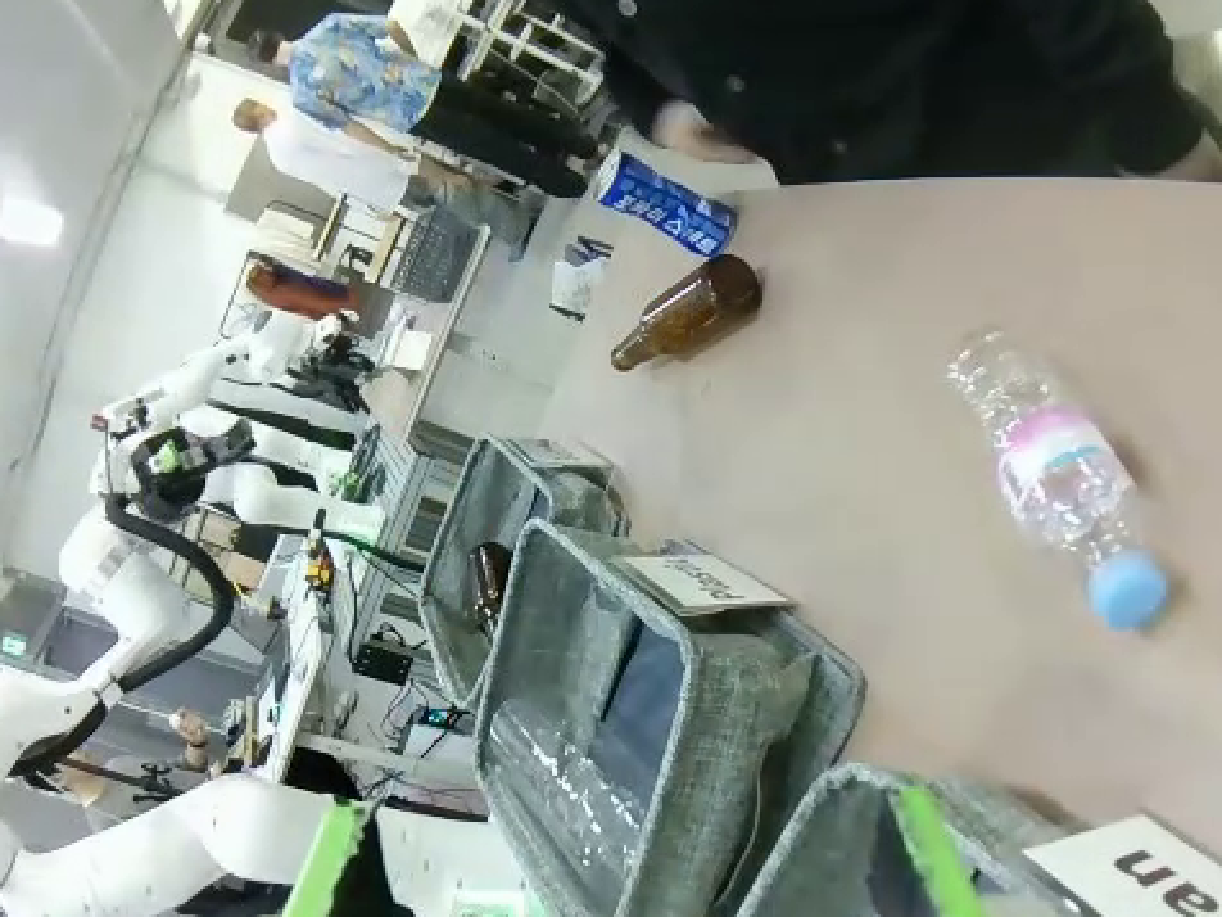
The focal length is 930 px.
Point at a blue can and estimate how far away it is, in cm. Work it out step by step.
Pixel: (668, 204)
Edge pixels: (601, 172), (731, 239)
Apparent span = sqrt((731 - 601)^2 + (239 - 172)^2) = 146 px
Actual span ≈ 13.3 cm
Depth = focal length * actual span / apparent span = 930 * 13.3 / 146 = 84.7 cm
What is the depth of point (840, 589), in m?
0.543
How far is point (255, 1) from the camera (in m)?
5.204
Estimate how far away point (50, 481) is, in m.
5.070
